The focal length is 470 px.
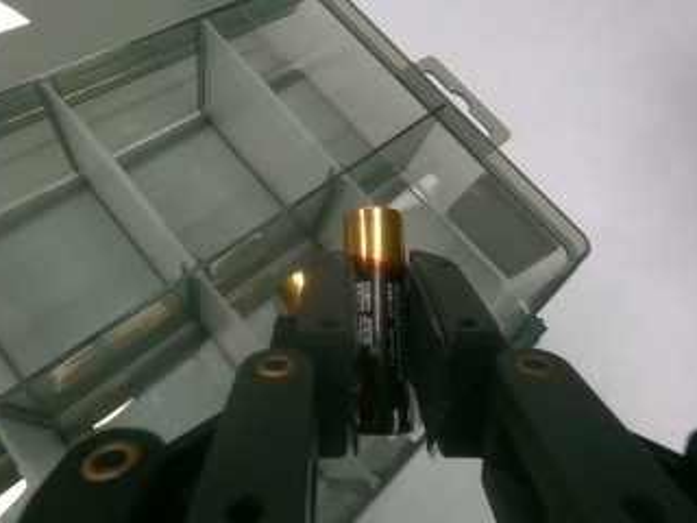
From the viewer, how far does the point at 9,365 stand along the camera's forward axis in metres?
0.126

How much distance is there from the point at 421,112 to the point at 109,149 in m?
0.106

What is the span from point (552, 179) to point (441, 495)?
0.141 m

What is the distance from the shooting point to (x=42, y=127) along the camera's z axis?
0.499 ft

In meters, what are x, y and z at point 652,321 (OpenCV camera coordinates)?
(0.124, 0.024, 0.197)

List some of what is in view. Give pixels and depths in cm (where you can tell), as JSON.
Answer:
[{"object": "smoky clear organiser box", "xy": [90, 219]}, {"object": "black-and-copper battery", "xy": [375, 317], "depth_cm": 9.2}]

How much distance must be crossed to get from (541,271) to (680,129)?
0.524 feet

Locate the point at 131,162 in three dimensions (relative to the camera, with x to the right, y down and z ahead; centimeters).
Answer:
(-7.4, -3.4, 15.7)

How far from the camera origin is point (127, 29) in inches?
7.00

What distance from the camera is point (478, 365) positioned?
2.92 inches

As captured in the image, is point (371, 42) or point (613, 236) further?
point (613, 236)

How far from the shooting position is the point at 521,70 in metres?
0.235

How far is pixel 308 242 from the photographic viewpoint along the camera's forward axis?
16.3 cm

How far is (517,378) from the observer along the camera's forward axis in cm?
6.8

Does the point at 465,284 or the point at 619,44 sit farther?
the point at 619,44

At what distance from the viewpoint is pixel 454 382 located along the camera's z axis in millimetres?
74

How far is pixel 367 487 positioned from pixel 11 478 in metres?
0.092

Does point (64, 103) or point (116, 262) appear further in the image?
point (116, 262)
